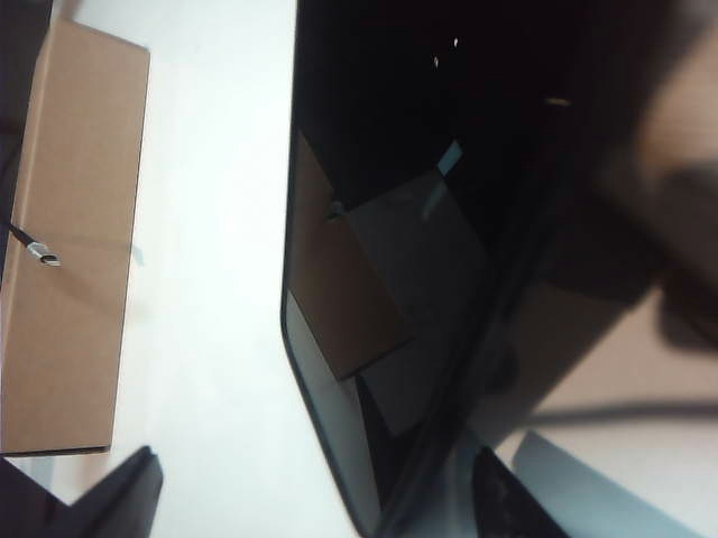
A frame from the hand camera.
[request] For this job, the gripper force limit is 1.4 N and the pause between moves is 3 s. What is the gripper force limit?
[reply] 1.4 N
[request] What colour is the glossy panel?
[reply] The glossy panel is black.
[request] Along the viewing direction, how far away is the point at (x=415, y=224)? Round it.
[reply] 15 cm.
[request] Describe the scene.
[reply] A brown cardboard box lies on a white surface at the left, with a cable end in front of it. A large, glossy black panel with rounded corners fills the middle and reflects its surroundings. Dark gripper fingertips show at the bottom edge, and the right side is blurry.
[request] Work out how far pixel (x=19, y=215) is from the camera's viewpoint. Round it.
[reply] Roughly 33 cm.
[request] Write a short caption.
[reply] A shiny dark panel beside a cardboard box on a white surface, seen from a gripper camera.
